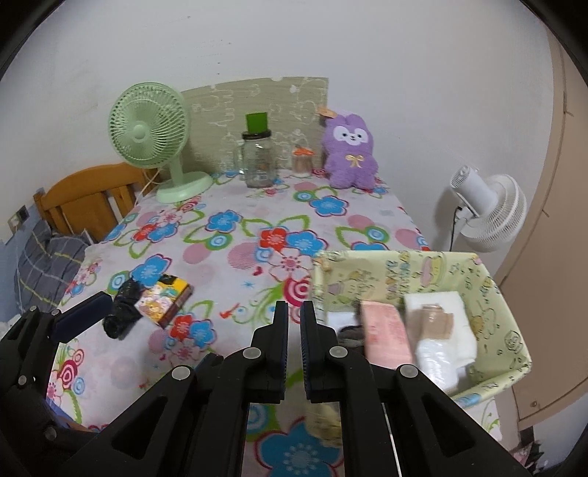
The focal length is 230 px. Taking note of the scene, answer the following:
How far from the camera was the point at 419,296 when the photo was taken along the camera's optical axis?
8.47 inches

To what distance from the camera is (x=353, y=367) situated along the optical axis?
0.07m

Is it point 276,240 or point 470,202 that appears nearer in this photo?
point 276,240

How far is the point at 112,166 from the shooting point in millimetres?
579

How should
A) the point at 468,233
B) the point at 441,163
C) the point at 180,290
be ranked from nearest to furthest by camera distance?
1. the point at 180,290
2. the point at 468,233
3. the point at 441,163

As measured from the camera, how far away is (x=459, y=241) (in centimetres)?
77.2

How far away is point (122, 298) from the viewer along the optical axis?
252mm

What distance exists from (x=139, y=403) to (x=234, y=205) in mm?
473

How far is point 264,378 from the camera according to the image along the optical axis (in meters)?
0.07

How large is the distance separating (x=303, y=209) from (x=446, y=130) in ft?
1.91

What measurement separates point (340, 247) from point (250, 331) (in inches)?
7.84

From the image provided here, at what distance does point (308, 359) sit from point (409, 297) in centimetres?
18.7

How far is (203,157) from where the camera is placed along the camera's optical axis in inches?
24.84

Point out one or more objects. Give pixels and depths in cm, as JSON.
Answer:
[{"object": "fabric bin", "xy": [477, 278], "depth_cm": 18.7}]

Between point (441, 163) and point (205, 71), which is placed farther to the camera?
point (441, 163)

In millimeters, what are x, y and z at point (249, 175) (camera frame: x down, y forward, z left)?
(-187, 531, 104)

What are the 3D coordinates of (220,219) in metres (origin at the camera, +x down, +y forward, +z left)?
(-0.066, 0.444, 0.146)

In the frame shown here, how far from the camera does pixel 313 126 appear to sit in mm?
577
